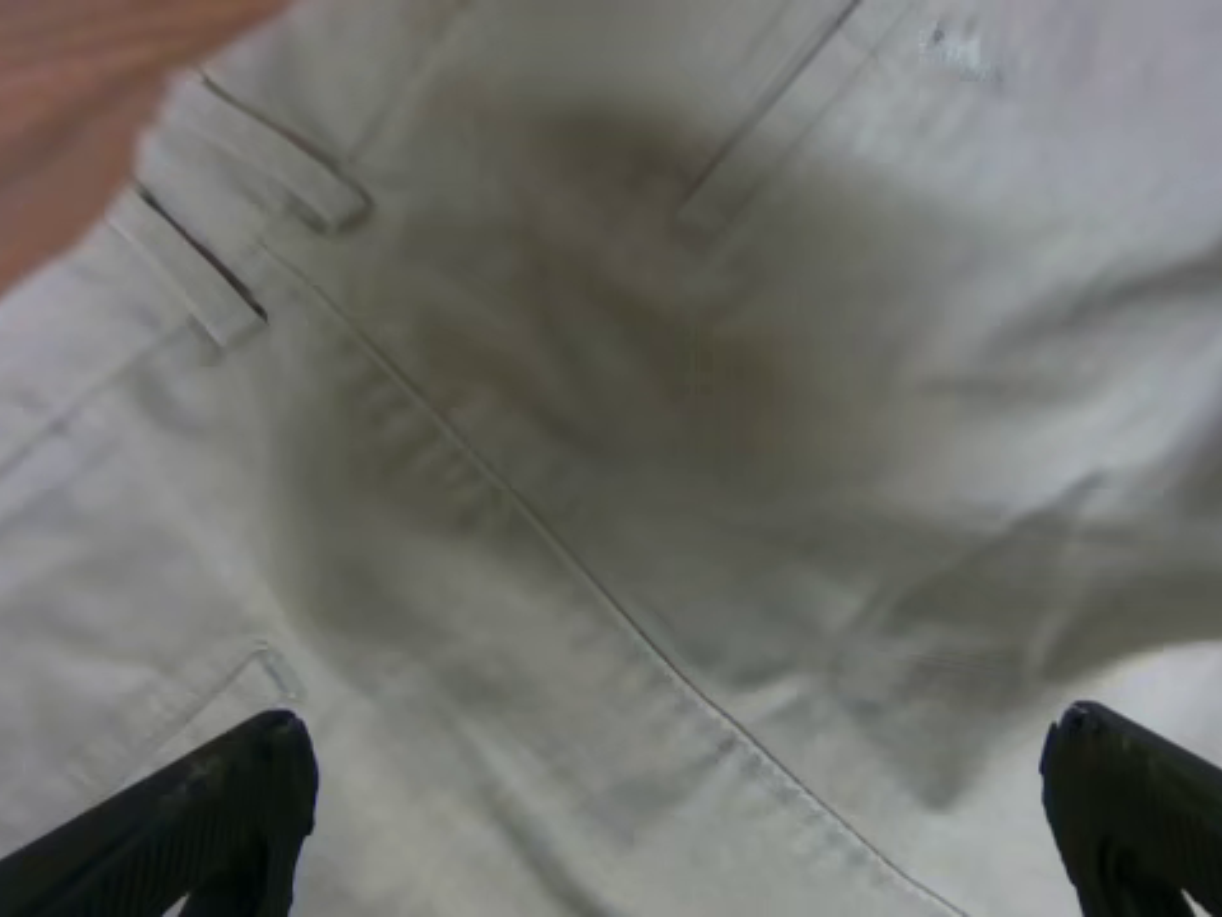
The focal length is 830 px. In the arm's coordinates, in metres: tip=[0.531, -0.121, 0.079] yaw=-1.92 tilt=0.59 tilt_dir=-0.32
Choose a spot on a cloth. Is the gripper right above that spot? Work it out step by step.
Cloth: at (670, 398)
Where the gripper would land: (681, 667)
Error right in the image ≈ -0.003 m
Error up in the image ≈ 0.060 m
Image right, in the arm's axes = (cos(yaw), sin(yaw)) = (cos(-1.92), sin(-1.92)) = (-0.342, -0.940)
Image up, in the arm's axes = (-sin(yaw), cos(yaw)) = (0.940, -0.342)
Move = error right × image right + error up × image up = -0.003 × (-0.342, -0.940) + 0.060 × (0.940, -0.342) = (0.057, -0.018) m
Goal = tip + move = (0.531, -0.121) + (0.057, -0.018) = (0.588, -0.139) m
Distance to move = √(0.057² + (-0.018)²) = 0.060 m
Lined up (within 0.02 m)? 0.060 ≥ 0.02, so no
